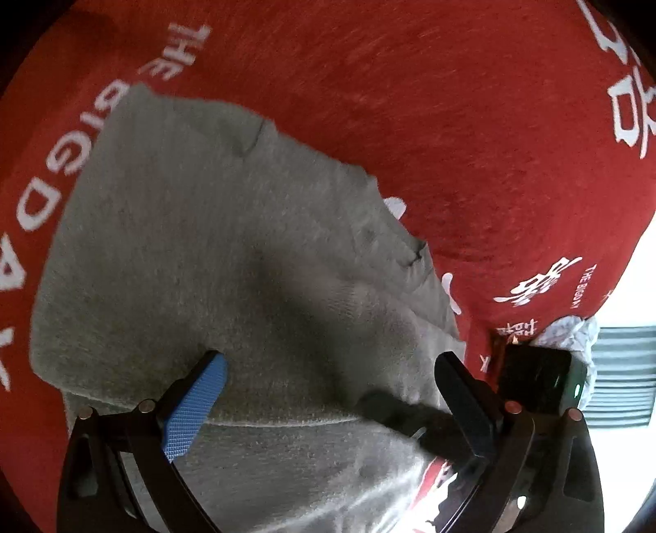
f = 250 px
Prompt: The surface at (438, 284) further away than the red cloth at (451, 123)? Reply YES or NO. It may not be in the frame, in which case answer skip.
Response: YES

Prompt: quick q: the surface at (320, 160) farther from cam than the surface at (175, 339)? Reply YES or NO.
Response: YES

